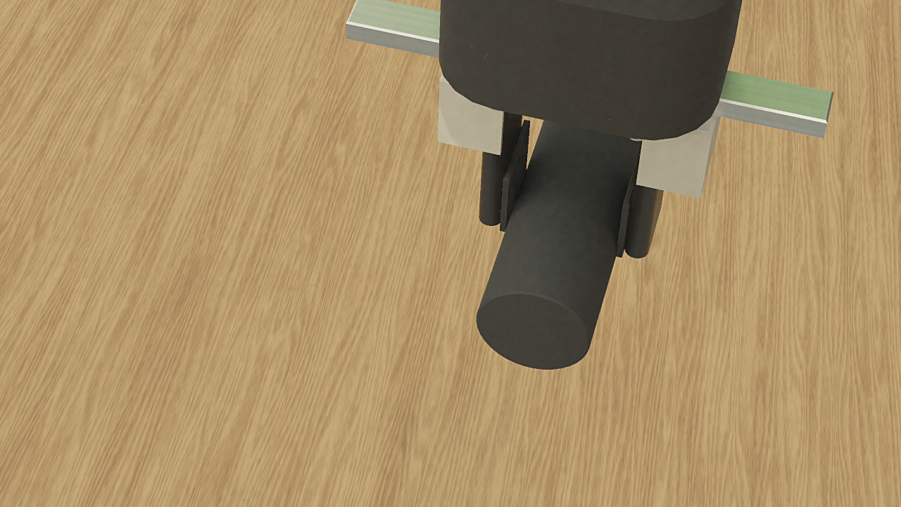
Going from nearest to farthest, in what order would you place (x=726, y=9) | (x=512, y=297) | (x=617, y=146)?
1. (x=726, y=9)
2. (x=512, y=297)
3. (x=617, y=146)

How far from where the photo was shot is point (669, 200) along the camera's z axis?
240.1cm

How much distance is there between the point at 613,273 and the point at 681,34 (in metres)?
1.86

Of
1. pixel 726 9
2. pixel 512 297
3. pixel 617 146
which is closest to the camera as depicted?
pixel 726 9

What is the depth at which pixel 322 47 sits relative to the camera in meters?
2.72

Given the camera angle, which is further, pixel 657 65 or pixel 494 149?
pixel 494 149

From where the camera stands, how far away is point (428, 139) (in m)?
2.53

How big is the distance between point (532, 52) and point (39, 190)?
208.7 cm

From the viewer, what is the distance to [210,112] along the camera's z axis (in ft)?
8.52

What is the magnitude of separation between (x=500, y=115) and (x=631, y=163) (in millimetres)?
55

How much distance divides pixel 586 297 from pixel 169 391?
1693mm

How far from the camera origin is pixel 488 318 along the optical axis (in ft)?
1.64

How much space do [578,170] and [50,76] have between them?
2.25 meters

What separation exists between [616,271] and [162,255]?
0.54m

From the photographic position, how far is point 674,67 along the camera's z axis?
0.44 m

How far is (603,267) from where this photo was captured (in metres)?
0.51

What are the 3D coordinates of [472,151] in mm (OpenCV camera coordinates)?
(28, -129, 2501)

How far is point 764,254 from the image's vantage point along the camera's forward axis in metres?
2.31

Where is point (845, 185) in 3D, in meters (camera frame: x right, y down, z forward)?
(0.480, -0.083, 2.412)

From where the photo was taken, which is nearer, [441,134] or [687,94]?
[687,94]

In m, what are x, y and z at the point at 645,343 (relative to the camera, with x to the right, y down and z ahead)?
(0.215, 0.100, 2.185)

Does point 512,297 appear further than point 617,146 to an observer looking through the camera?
No

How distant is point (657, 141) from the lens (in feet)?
1.58
